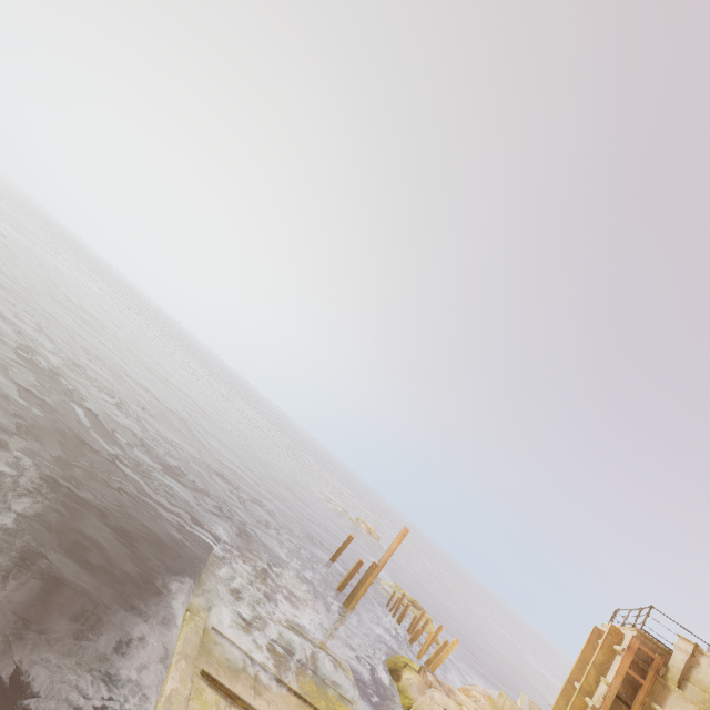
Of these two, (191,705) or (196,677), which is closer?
(191,705)

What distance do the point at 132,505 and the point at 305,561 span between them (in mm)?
13659

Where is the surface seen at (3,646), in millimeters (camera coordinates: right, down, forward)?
(-6502, 5393, 6574)

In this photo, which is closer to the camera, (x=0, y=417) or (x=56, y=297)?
(x=0, y=417)

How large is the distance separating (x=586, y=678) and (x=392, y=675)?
7815 millimetres

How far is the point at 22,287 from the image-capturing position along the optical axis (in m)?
31.4

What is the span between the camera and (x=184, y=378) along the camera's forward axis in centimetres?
5884

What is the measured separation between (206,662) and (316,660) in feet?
18.9

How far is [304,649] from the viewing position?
1263cm

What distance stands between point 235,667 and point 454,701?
38.2ft

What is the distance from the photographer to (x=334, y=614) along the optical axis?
64.8 ft

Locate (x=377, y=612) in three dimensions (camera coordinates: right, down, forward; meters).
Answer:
(1.66, 18.80, 25.88)

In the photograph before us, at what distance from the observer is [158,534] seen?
541 inches

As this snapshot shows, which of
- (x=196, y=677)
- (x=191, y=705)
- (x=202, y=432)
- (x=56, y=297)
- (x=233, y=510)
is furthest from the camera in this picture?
(x=56, y=297)

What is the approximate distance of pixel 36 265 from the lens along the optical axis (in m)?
46.8

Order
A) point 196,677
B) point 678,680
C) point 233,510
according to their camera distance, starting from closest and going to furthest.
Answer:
1. point 196,677
2. point 678,680
3. point 233,510

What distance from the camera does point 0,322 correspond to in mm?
20578

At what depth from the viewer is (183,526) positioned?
15742 mm

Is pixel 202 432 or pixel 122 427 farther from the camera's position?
pixel 202 432

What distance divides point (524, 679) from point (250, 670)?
6010 centimetres

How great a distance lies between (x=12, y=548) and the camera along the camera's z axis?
8.42m

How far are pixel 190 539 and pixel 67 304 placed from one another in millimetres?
37636

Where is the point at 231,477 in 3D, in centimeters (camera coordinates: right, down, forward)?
(-983, 974, 2820)
